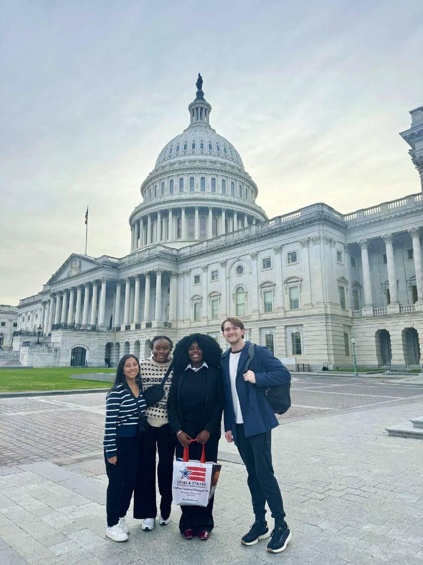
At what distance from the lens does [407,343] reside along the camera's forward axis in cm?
4338

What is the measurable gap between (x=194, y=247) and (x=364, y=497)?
195 feet

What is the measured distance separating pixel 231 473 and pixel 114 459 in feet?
10.4

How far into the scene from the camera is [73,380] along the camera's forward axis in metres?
30.4

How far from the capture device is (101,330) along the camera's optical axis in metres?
67.8

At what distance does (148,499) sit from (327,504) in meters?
2.41

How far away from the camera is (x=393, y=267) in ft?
147

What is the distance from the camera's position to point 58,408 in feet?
52.2

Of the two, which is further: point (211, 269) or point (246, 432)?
point (211, 269)

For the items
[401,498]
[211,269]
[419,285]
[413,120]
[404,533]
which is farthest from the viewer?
[211,269]

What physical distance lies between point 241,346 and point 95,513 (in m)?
2.90

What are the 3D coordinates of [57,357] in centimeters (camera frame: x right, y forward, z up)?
(-2342, 6162, -1150)

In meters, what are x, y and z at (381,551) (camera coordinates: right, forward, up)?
(1.73, 4.10, -2.72)

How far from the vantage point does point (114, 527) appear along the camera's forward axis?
15.0 ft

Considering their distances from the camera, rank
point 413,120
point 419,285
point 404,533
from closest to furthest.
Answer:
1. point 404,533
2. point 413,120
3. point 419,285

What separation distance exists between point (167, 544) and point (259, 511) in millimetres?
1078

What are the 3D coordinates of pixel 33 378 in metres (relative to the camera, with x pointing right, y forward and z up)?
(-13.65, 31.00, -7.35)

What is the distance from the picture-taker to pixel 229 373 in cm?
502

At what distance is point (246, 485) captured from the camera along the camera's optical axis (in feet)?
21.1

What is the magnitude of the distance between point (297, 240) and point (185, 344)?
149 feet

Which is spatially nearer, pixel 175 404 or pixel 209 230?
pixel 175 404

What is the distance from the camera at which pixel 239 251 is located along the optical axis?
55844 mm

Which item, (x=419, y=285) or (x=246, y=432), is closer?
(x=246, y=432)
